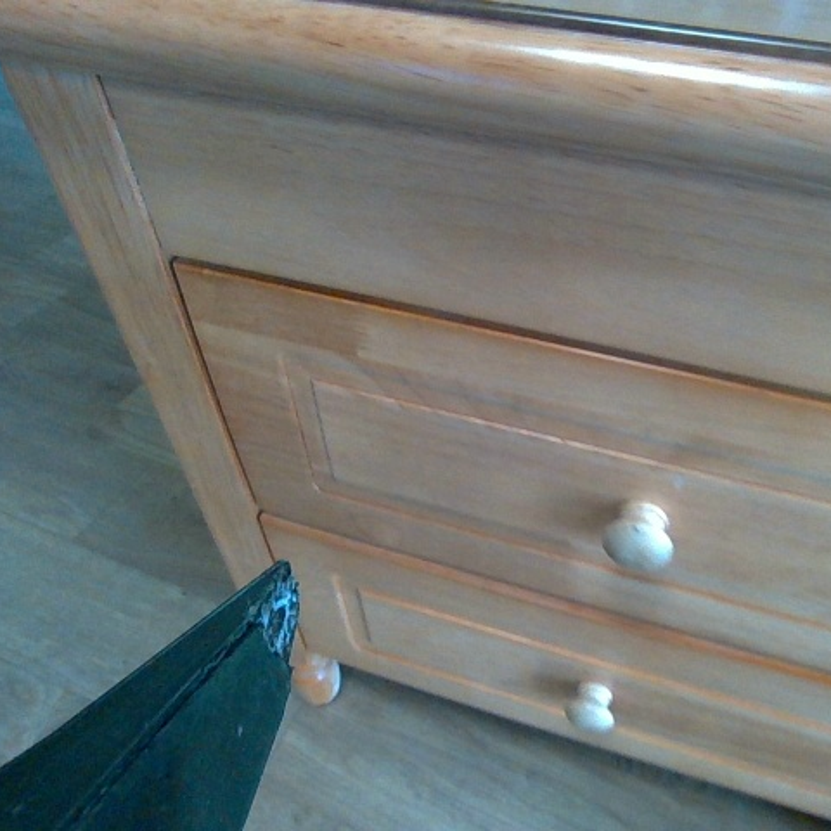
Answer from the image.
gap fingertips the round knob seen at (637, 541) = 15 centimeters.
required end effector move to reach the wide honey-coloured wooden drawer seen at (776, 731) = 12 centimeters to the right, 24 centimeters down, 15 centimeters forward.
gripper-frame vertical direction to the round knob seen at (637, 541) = Down.
